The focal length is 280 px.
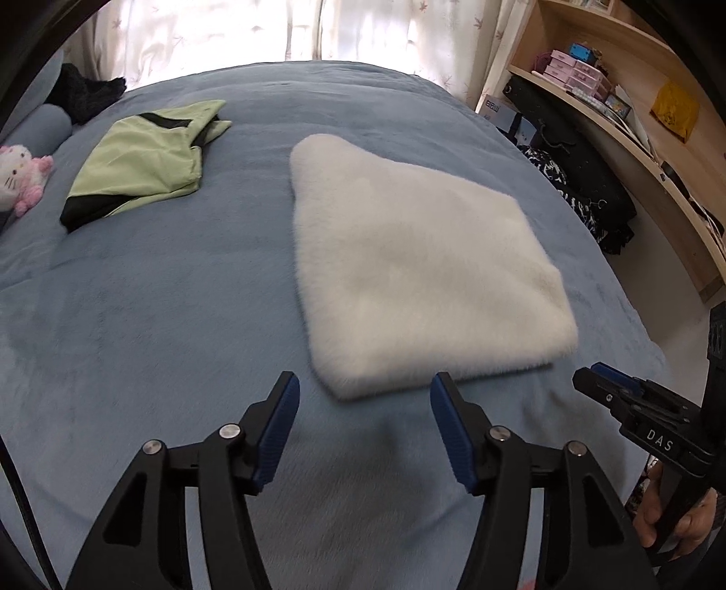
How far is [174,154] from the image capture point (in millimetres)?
291

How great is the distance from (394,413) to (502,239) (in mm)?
220

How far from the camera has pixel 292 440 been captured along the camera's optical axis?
0.181m

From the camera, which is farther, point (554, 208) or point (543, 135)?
point (543, 135)

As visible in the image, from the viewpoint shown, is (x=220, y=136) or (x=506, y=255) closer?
(x=506, y=255)

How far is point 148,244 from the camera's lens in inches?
9.82

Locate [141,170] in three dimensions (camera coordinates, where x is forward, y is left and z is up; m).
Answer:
(0.278, 0.325, 0.203)

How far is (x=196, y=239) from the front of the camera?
26.6 centimetres

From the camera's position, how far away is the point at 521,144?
89.7 cm

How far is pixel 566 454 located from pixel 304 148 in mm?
350

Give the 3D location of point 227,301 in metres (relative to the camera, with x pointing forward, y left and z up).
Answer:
(0.234, 0.122, 0.006)

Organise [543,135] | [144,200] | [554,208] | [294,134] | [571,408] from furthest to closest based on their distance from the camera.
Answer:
[543,135] → [554,208] → [294,134] → [144,200] → [571,408]

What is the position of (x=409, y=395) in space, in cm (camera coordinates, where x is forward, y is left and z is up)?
(21.6, -3.9, -7.0)

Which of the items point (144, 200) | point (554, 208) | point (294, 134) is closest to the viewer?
point (144, 200)

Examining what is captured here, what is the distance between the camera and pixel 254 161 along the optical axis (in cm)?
35.8

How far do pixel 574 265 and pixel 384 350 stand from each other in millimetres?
417

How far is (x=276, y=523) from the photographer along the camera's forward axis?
0.143 meters

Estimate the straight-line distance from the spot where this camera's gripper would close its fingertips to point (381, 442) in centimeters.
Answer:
9.0

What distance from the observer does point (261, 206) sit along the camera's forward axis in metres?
0.308

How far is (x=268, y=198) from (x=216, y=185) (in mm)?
87

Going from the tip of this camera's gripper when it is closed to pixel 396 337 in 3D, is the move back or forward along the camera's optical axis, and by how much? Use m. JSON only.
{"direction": "forward", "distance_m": 0.052}

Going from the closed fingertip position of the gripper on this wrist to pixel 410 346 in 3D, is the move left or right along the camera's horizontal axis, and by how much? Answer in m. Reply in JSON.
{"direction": "right", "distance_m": 0.033}

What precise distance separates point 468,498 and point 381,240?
216 millimetres

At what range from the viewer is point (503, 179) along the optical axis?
1.576ft

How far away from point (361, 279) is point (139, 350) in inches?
8.08

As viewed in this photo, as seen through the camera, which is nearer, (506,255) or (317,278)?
(317,278)

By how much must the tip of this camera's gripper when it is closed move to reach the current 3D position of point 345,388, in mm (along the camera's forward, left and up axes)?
(50, 10, -19)
